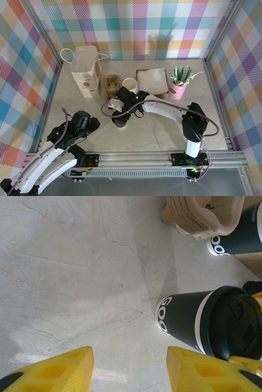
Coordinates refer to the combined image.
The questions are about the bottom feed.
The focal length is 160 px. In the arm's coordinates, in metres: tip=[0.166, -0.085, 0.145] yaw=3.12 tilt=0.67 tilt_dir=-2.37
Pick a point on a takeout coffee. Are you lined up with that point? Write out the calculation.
Takeout coffee: at (192, 327)
Where the gripper would land if it went straight down: (79, 323)
Error right in the picture ≈ 0.100 m
Error up in the picture ≈ 0.000 m
Picture right, in the arm's axes = (cos(yaw), sin(yaw)) = (cos(3.12), sin(3.12)) = (-1.000, 0.022)
Picture up, in the arm's axes = (-sin(yaw), cos(yaw)) = (-0.022, -1.000)
Move = error right × picture right + error up × picture up = 0.100 × (-1.000, 0.022) + 0.000 × (-0.022, -1.000) = (-0.100, 0.002) m
Goal = tip + move = (0.166, -0.085) + (-0.100, 0.002) = (0.066, -0.083) m
Distance to move = √((-0.100)² + 0.002²) = 0.100 m
Lined up (within 0.02 m)? 0.100 ≥ 0.02, so no
